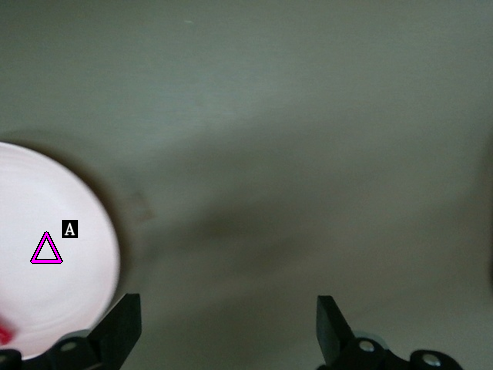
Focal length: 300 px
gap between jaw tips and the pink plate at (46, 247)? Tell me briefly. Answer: 20.4 centimeters away.
